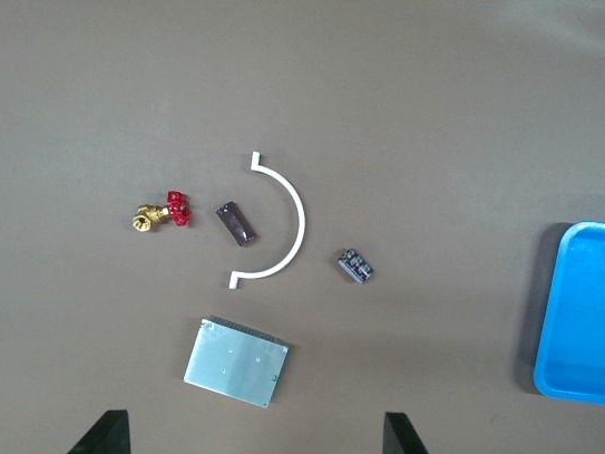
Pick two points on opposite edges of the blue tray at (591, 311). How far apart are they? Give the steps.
True size ≈ 26.2 cm
Edge pixels: (584, 222), (584, 401)
Apparent size = 401 − 222 = 179 px
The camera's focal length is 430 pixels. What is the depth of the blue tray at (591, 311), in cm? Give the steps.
Distance = focal length × true size / apparent size = 430 × 26.2 / 179 = 62.9 cm
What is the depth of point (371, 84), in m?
0.615
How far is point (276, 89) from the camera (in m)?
0.616
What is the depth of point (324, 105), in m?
0.618
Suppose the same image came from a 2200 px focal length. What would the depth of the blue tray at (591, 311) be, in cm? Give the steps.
Distance = focal length × true size / apparent size = 2200 × 26.2 / 179 = 322.0 cm
